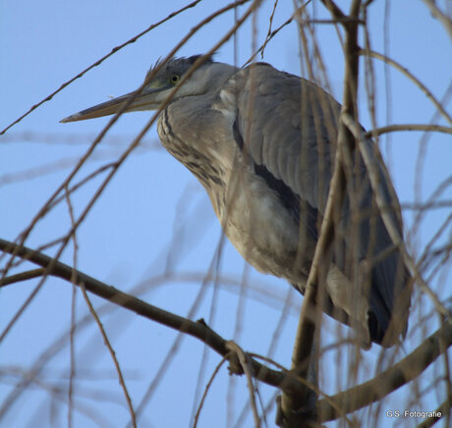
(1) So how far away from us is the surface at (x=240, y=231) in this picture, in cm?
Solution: approximately 120.4cm
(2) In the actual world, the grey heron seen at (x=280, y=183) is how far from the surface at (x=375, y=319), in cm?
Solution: approximately 20.4cm
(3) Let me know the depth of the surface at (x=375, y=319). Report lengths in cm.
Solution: approximately 117.0cm
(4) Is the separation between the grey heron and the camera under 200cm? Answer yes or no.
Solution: yes
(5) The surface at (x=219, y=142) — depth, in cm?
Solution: approximately 123.5cm
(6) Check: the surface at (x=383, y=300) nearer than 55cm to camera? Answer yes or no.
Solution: no
